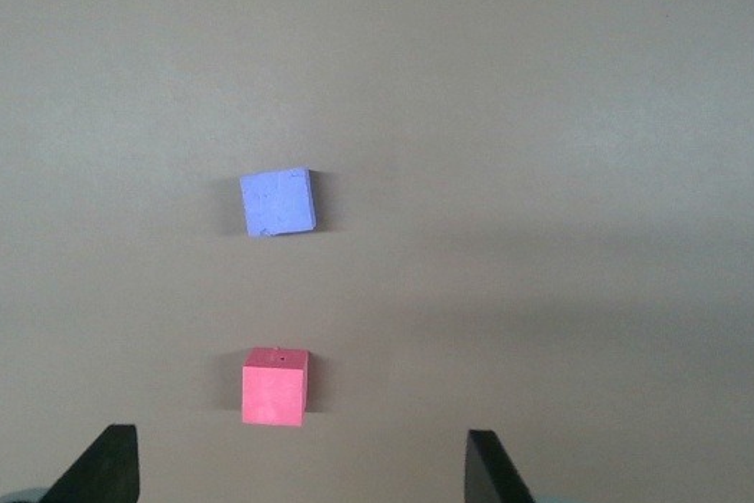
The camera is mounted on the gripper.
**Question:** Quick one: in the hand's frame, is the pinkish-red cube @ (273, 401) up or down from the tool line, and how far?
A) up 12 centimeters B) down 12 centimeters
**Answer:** B) down 12 centimeters

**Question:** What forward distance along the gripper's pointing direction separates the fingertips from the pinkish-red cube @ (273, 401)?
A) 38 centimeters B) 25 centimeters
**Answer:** A) 38 centimeters

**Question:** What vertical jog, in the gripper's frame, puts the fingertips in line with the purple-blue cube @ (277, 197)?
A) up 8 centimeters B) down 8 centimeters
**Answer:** A) up 8 centimeters

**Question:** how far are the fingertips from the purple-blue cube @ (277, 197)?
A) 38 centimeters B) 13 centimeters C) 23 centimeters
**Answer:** A) 38 centimeters

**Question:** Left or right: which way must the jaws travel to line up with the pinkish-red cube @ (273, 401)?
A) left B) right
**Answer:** A) left

